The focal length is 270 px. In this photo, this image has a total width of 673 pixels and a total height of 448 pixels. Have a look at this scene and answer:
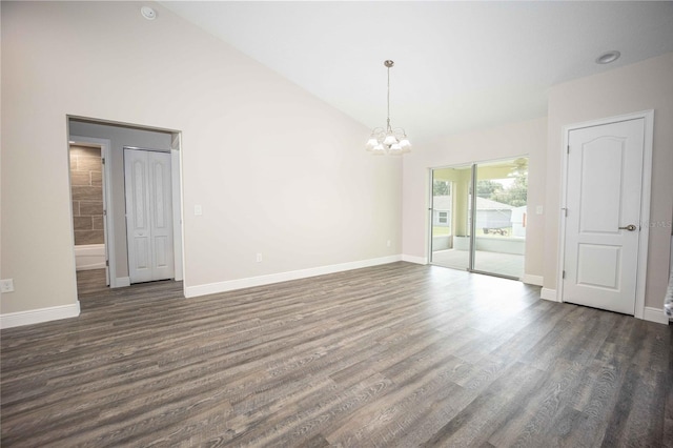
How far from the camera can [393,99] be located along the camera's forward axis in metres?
4.65

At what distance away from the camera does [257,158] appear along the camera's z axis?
4.41m

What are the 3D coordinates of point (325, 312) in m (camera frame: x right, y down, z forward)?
(-0.13, 1.08, 3.33)

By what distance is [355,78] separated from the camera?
14.1ft

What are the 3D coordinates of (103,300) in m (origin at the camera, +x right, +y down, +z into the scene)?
(-3.26, 1.07, 3.83)

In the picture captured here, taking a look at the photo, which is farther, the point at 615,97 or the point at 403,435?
the point at 615,97

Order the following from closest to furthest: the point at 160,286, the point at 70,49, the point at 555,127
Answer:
the point at 70,49 < the point at 555,127 < the point at 160,286

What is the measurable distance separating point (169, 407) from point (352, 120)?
5299 mm

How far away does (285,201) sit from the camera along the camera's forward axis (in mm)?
4750

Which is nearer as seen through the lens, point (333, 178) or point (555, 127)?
point (555, 127)

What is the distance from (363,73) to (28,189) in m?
4.36

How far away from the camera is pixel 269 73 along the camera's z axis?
4473mm

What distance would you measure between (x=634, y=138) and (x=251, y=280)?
5292mm

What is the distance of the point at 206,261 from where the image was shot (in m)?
4.04

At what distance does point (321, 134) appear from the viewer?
16.9 feet

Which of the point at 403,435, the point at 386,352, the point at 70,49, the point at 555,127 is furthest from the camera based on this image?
the point at 555,127

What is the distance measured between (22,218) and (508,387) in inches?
191

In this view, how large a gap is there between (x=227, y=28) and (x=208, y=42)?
14.5 inches

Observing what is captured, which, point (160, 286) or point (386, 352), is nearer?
point (386, 352)

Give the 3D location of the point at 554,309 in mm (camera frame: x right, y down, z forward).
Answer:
(2725, 1070, 3420)

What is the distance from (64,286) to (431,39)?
5.21m

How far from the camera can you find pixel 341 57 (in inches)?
154

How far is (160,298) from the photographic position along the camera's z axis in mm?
3930
